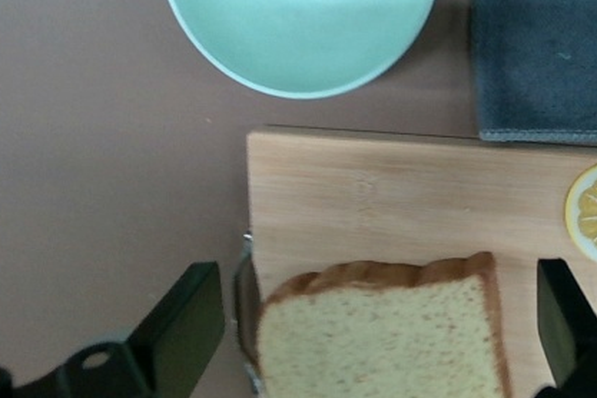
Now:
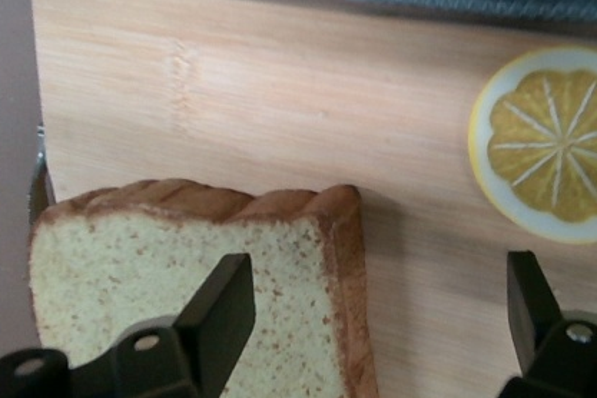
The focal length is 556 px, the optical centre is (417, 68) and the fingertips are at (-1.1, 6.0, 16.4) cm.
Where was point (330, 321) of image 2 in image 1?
[489, 339]
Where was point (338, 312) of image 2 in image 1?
[495, 333]
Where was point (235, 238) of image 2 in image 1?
[423, 295]
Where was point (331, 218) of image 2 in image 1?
[489, 274]
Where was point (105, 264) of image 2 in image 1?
[321, 325]
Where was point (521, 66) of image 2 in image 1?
[594, 173]
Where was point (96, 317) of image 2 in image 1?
[313, 363]
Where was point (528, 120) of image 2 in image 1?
out of view
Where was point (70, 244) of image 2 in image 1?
[294, 315]
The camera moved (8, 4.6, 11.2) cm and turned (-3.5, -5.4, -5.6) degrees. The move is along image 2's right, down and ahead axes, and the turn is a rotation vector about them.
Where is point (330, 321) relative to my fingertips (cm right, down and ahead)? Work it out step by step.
Match in image 1: (489, 339)
Lens distortion: small
Without the rotation = (489, 339) rotated by (3.5, 5.4, 5.6) degrees = (515, 310)
Parallax in x = 515 - 330 = 185 px
Pixels from centre = 515 - 417 = 98 px
Depth = (focal length · move right - pixels from centre · move ahead) / parallax = (556 · 8 - 98 · 11.2) / 185 = (4448 - 1097.6) / 185 = 3350.4 / 185 = 18.1 cm
Right of the camera = (x - centre x) · depth / focal length = (330 - 417) · 18.1 / 556 = -2.8 cm
Down from the camera = (y - centre y) · depth / focal length = (321 - 68) · 18.1 / 556 = 8.2 cm
Offset = (right, down, depth) - fingertips = (-2.8, 8.2, 18.1) - (-1.1, 6.0, 16.4) = (-1.7, 2.2, 1.7) cm
Between the fingers? no
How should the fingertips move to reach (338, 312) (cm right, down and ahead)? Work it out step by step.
Match in image 1: (495, 333)
Lens distortion: small
Without the rotation = (495, 333) rotated by (3.5, 5.4, 5.6) degrees = (522, 305)
Parallax in x = 522 - 338 = 184 px
Pixels from centre = 522 - 417 = 105 px
Depth = (focal length · move right - pixels from centre · move ahead) / parallax = (556 · 8 - 105 · 11.2) / 184 = (4448 - 1176) / 184 = 3272 / 184 = 17.8 cm
Right of the camera = (x - centre x) · depth / focal length = (338 - 417) · 17.8 / 556 = -2.5 cm
Down from the camera = (y - centre y) · depth / focal length = (312 - 68) · 17.8 / 556 = 7.8 cm
Offset = (right, down, depth) - fingertips = (-2.5, 7.8, 17.8) - (-1.1, 6.0, 16.4) = (-1.4, 1.8, 1.4) cm
Between the fingers? no
